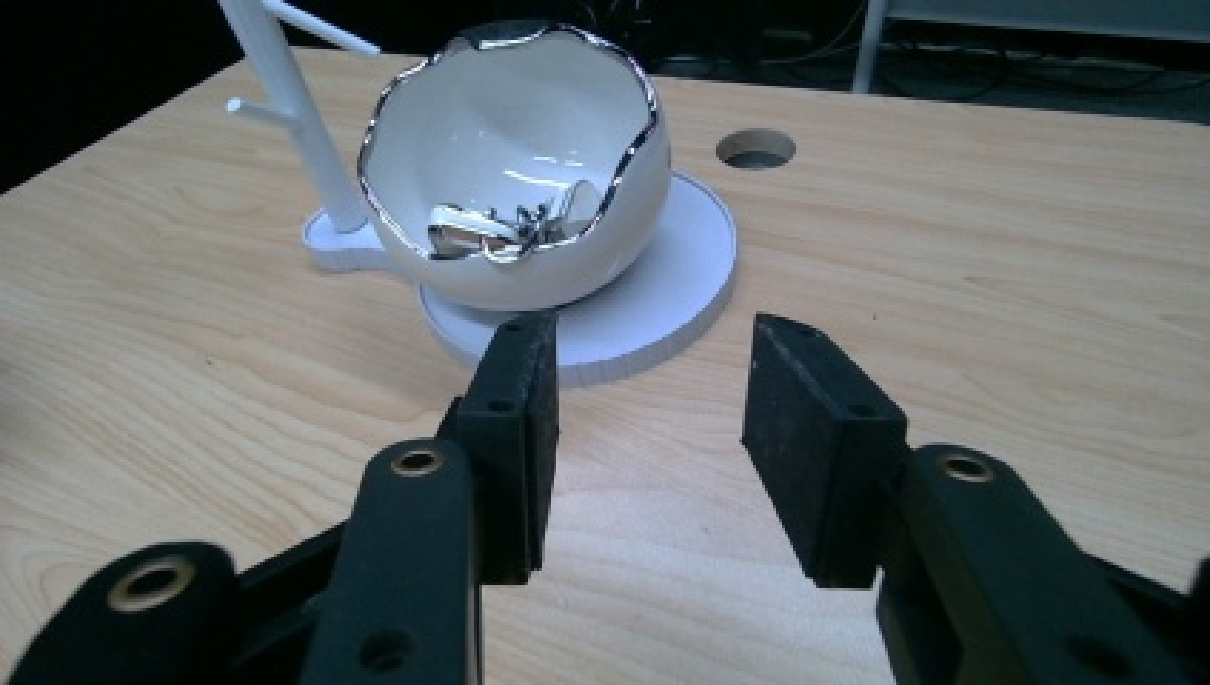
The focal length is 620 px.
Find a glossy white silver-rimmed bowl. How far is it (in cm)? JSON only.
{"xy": [515, 164], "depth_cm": 32.2}
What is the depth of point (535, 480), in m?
0.079
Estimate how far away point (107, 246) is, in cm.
41.5
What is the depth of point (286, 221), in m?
0.406
